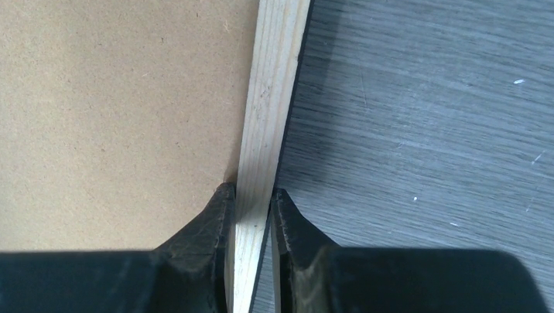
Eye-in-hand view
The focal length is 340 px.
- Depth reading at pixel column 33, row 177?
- 0.168 m
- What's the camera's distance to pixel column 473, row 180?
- 0.137 m
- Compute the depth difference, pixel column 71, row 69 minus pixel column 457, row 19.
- 0.023 m
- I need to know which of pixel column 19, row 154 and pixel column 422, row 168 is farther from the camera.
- pixel column 19, row 154
